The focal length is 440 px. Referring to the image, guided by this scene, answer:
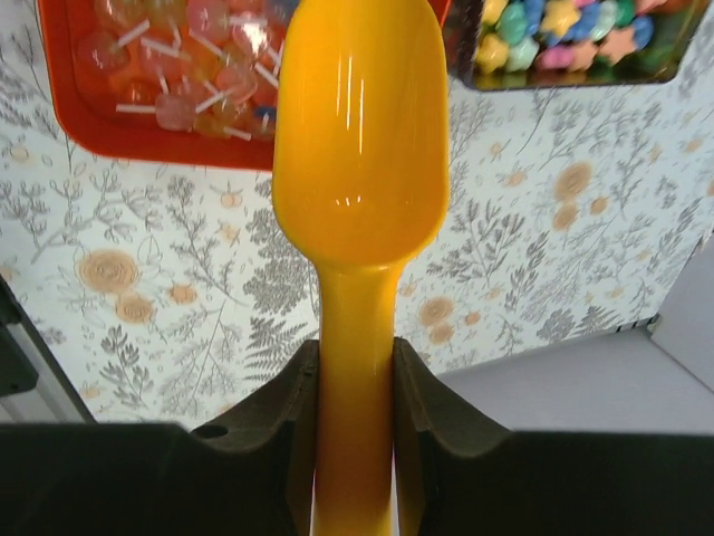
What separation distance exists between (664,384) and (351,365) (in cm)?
65.2

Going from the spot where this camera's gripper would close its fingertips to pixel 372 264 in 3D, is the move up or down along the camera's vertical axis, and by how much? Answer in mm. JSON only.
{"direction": "up", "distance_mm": 21}

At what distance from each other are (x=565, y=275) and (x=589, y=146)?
0.16m

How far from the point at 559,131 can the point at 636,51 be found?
74 millimetres

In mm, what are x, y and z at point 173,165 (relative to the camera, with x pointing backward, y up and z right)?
(-288, 71, -122)

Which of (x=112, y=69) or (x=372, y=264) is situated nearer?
(x=372, y=264)

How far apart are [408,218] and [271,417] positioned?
63 millimetres

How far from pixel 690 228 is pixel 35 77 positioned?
0.64 metres

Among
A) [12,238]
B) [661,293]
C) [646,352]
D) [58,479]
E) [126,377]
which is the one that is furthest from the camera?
[646,352]

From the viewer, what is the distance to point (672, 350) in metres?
0.63

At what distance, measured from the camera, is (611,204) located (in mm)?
449

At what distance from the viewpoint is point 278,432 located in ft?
0.22

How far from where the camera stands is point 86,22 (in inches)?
8.79

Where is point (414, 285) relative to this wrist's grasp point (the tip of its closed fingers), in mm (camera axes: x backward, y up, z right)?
(-282, 7, 57)

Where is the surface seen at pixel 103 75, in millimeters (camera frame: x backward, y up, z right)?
(-236, 108, -139)

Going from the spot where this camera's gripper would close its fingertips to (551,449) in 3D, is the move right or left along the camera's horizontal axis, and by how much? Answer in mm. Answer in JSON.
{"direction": "right", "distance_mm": 16}

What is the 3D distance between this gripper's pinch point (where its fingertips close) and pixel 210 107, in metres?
0.18

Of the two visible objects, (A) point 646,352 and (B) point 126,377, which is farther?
(A) point 646,352

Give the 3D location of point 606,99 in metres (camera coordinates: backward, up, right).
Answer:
(-0.365, 0.146, 0.209)

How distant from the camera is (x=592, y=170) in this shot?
410 mm

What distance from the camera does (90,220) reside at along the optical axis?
0.29 m

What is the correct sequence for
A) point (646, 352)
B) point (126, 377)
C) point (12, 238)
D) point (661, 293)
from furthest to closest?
point (646, 352)
point (661, 293)
point (126, 377)
point (12, 238)

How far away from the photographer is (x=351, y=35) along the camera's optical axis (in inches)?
4.35

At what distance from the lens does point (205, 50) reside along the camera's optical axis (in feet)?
0.81

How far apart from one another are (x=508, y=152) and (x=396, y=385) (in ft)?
1.04

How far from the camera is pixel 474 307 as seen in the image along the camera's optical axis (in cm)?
48.2

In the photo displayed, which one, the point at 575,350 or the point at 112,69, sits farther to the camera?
the point at 575,350
